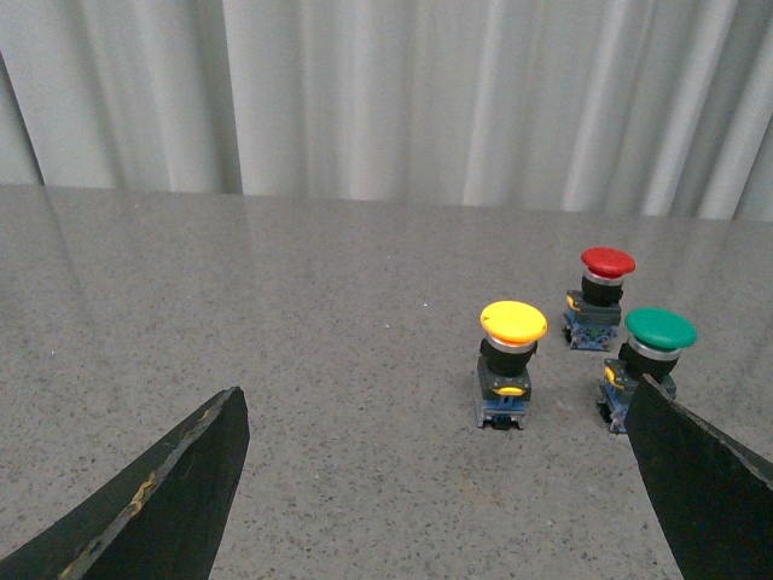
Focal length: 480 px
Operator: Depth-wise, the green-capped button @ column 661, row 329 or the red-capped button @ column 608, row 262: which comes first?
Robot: the green-capped button
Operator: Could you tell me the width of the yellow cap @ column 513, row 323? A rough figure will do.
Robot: about 4 cm
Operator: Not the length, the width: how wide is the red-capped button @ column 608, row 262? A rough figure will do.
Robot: about 4 cm
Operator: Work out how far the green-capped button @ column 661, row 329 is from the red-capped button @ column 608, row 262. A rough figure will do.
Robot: about 9 cm
